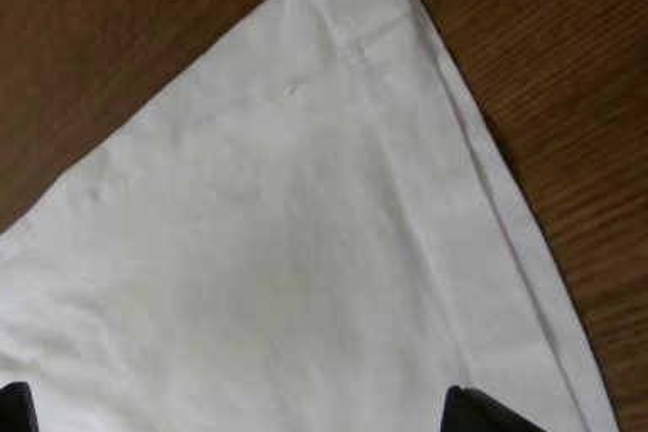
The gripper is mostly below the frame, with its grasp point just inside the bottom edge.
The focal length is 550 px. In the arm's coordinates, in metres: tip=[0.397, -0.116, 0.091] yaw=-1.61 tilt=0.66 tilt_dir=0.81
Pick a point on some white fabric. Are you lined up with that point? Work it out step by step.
White fabric: at (277, 269)
Where the gripper would land, going straight down: (405, 313)
Offset right in the picture: about -0.049 m
Offset up in the picture: about 0.012 m
Picture right, in the arm's axes = (cos(yaw), sin(yaw)) = (cos(-1.61), sin(-1.61)) = (-0.039, -0.999)
Picture up, in the arm's axes = (-sin(yaw), cos(yaw)) = (0.999, -0.039)
Move = offset right * picture right + offset up * picture up = -0.049 * (-0.039, -0.999) + 0.012 * (0.999, -0.039) = (0.014, 0.048) m
New position = tip + move = (0.397, -0.116) + (0.014, 0.048) = (0.411, -0.068) m
Distance to move = sqrt(0.014^2 + 0.048^2) = 0.050 m
Lined up (within 0.02 m)? 0.050 >= 0.02, so no
